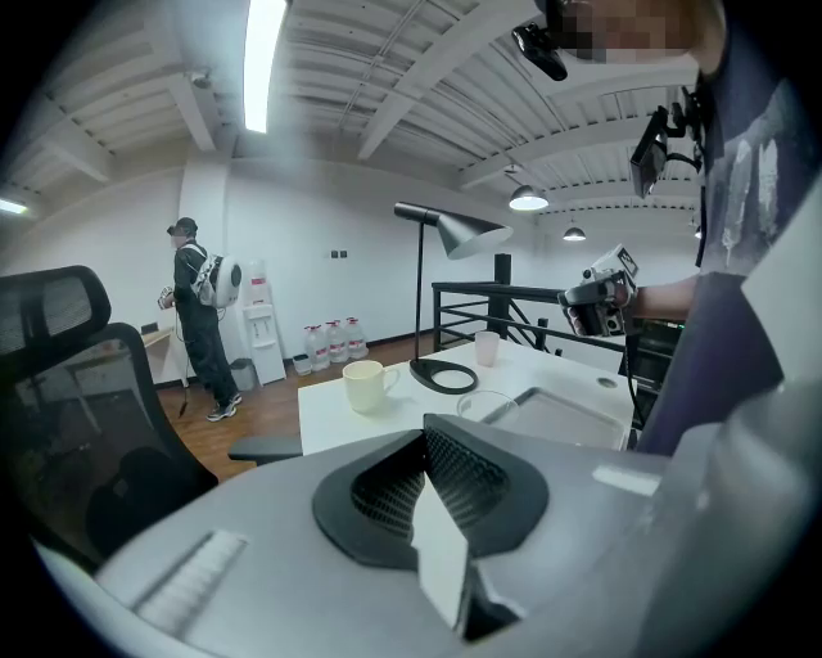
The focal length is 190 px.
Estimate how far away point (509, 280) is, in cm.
208.7
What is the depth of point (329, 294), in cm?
229.4
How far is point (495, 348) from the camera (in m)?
0.572
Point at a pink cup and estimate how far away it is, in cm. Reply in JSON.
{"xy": [484, 347], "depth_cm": 57.4}
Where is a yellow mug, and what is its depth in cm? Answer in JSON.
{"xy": [366, 386], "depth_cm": 37.8}
